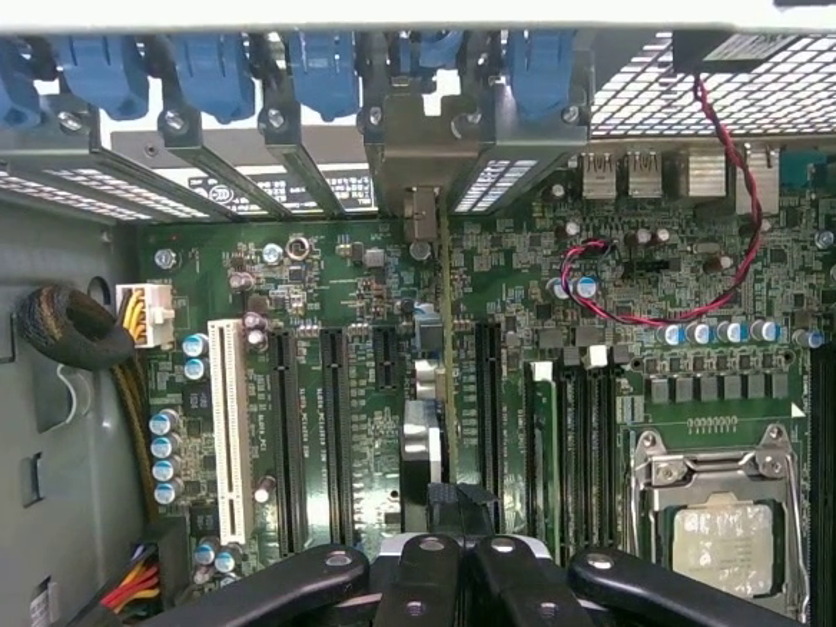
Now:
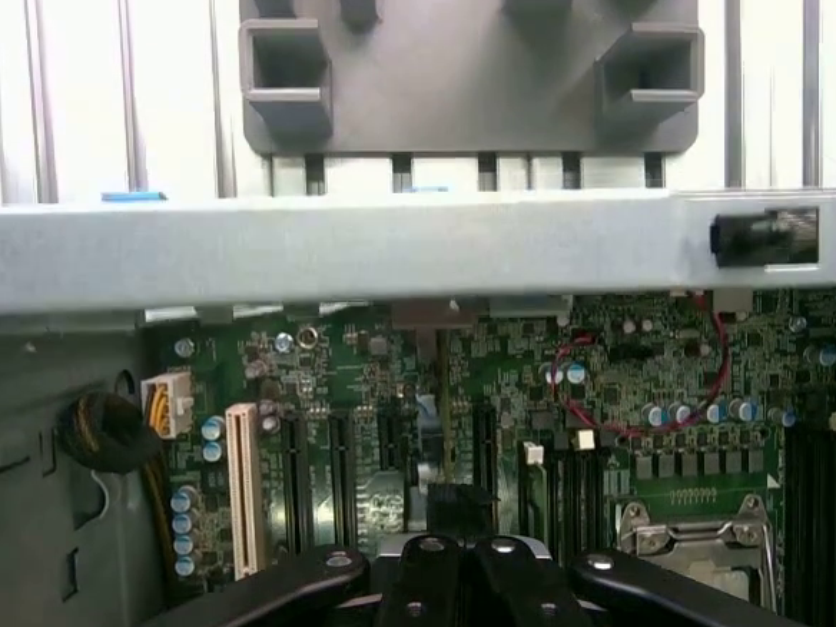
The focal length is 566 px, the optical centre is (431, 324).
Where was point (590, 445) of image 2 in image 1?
[602, 363]
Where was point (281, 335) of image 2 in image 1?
[269, 246]
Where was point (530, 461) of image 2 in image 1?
[537, 379]
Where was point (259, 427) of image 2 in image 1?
[245, 342]
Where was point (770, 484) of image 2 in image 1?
[795, 413]
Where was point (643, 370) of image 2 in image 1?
[658, 287]
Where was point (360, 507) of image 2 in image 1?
[354, 431]
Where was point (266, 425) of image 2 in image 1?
[253, 339]
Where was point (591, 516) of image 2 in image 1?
[604, 445]
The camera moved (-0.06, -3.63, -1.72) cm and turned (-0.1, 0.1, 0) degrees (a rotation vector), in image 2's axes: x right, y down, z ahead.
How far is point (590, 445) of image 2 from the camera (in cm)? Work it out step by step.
Match in image 1: (602, 363)
Lens distortion: small
Corrected for the turn = (602, 363) rotated by (0.1, -0.1, 0) degrees = (601, 362)
Parallax in y = 362 − 445 = -83 px
Pixels from centre = 362 − 324 = 38 px
Depth = (focal length × move down − pixels from centre × move ahead) ÷ parallax = (566 × (-3.63) − 38 × (-1.72)) ÷ (-83) = (-2054.58 − (-65.36)) ÷ (-83) = -1989.22 ÷ (-83) = 24.0 cm
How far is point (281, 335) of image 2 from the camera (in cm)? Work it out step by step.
Match in image 1: (269, 246)
Lens distortion: small
Corrected for the turn = (269, 246) rotated by (0.1, -0.1, 0) degrees = (268, 245)
Parallax in y = 245 − 335 = -90 px
Pixels from centre = 245 − 324 = -79 px
Depth = (focal length × move down − pixels from centre × move ahead) ÷ parallax = (566 × (-3.63) − (-79) × (-1.72)) ÷ (-90) = (-2054.58 − 135.88) ÷ (-90) = -2190.46 ÷ (-90) = 24.3 cm
